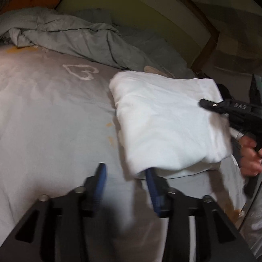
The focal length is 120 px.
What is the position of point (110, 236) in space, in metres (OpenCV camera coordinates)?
(-0.016, 0.087, 0.074)

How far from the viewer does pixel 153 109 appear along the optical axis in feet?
0.53

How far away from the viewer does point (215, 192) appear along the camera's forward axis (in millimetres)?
190

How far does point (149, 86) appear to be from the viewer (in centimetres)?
20.4

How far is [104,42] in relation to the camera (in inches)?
16.11

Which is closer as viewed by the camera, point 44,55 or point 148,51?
point 44,55

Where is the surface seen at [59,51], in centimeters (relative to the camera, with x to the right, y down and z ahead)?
(-27.9, -32.1, 35.7)

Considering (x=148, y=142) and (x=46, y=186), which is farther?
(x=148, y=142)

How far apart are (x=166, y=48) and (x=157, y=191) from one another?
0.92m

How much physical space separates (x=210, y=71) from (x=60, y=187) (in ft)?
4.89

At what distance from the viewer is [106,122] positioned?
0.585ft

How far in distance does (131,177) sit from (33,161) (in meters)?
0.10

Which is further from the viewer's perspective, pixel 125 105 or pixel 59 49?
pixel 59 49

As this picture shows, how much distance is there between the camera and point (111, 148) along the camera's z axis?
0.15m

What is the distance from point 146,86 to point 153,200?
0.588 ft

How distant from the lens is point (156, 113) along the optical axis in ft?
0.52

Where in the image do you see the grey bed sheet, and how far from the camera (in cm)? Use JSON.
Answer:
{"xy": [34, 120], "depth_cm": 11.6}

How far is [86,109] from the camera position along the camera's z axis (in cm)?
18.0
